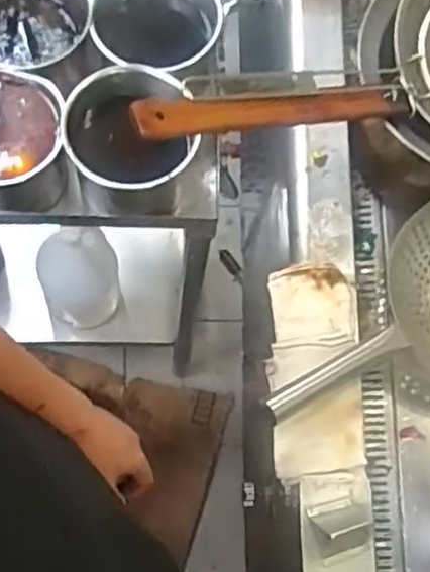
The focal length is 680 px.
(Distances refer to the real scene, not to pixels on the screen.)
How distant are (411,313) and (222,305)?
36.34 inches

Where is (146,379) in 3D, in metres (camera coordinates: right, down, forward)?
(-0.165, 0.229, 1.623)

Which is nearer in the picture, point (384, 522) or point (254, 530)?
point (384, 522)

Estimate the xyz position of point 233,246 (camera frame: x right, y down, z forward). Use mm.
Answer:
(45, -96, 1803)

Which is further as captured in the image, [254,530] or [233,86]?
[254,530]

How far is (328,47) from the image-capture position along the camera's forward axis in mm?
1043

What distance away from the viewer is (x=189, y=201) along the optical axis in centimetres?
90.9

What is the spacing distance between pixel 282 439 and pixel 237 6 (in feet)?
2.668

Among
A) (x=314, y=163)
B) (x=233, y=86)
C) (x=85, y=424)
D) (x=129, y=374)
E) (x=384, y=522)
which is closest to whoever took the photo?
(x=85, y=424)

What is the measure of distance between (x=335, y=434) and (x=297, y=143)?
364 millimetres

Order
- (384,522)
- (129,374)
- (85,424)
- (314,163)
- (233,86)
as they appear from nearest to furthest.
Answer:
(85,424) < (233,86) < (384,522) < (314,163) < (129,374)

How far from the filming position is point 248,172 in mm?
1797

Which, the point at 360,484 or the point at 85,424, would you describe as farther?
the point at 360,484

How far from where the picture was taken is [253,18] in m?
1.268

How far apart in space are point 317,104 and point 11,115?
0.364 meters

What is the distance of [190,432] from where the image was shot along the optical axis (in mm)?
1568

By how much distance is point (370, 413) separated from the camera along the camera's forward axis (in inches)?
33.72

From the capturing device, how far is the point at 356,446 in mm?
763

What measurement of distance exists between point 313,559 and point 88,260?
2.210 feet

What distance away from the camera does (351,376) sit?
0.771 m

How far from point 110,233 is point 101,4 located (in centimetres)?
59.4

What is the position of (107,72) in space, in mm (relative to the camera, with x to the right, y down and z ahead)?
(-129, -248, 835)

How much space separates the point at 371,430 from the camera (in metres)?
0.857
